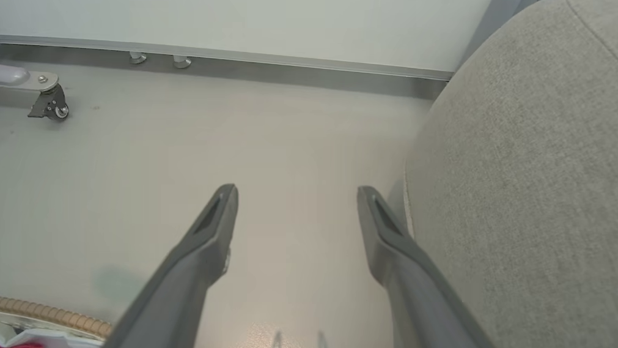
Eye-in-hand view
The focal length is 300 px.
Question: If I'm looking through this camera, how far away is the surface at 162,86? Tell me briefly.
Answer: Around 59.9 centimeters.

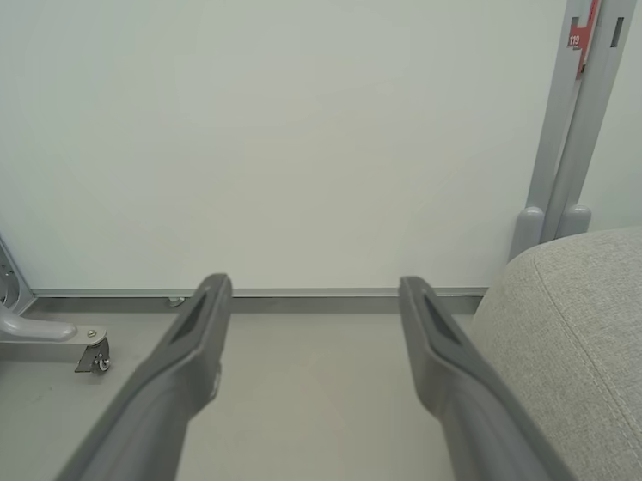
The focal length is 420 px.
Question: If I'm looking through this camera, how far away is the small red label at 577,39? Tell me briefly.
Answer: Around 55.9 centimeters.

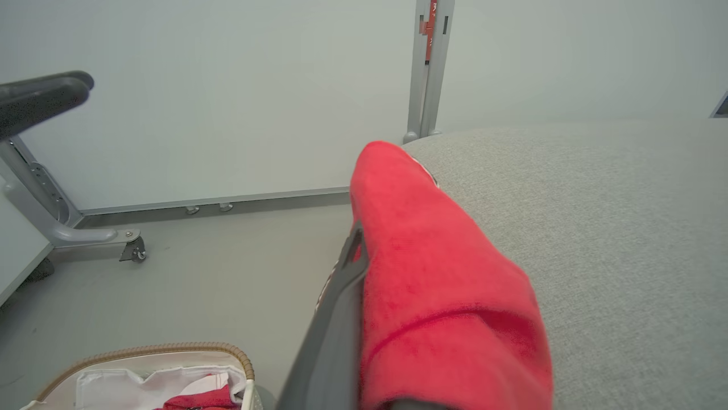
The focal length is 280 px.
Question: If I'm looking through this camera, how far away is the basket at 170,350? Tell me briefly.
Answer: Around 38.8 centimeters.

